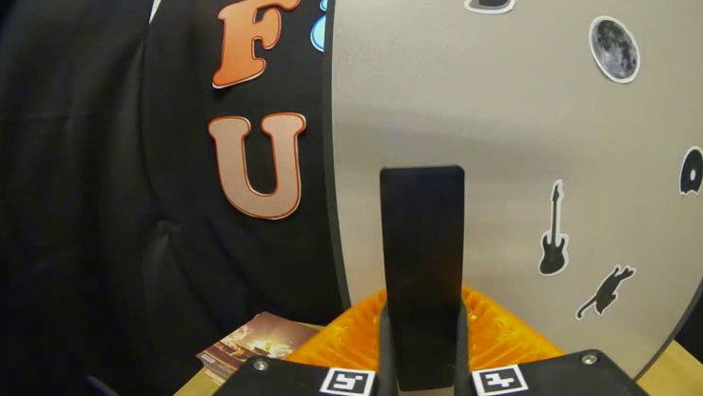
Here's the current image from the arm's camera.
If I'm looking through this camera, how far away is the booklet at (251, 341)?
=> Looks like 56.4 cm.
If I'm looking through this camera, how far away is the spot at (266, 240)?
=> Looks like 77.9 cm.
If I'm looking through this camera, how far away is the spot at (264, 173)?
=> Looks like 72.9 cm.
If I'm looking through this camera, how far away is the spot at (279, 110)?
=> Looks like 68.2 cm.
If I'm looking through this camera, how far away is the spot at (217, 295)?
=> Looks like 85.2 cm.
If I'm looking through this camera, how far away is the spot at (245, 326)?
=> Looks like 61.3 cm.
